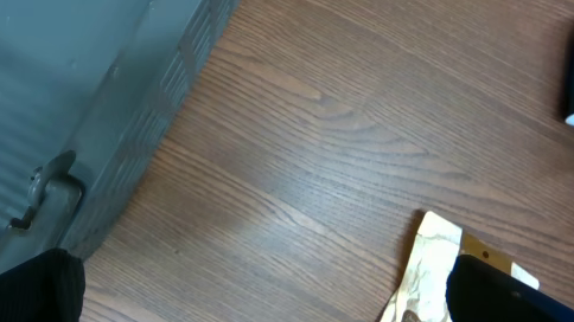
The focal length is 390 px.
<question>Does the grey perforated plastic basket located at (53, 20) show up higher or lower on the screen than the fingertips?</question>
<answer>Higher.</answer>
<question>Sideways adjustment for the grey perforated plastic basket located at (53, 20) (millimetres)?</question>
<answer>219 millimetres left.</answer>
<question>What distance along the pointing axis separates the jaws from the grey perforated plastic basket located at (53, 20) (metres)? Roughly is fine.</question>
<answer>0.34 metres.</answer>
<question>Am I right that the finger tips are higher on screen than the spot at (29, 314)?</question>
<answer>Yes.</answer>
